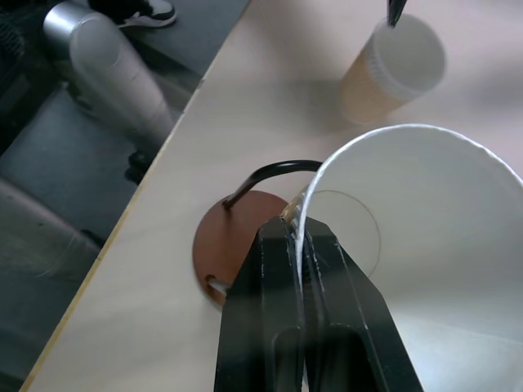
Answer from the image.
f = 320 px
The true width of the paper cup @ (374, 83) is 62 mm.
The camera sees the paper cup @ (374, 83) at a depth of 269 mm.
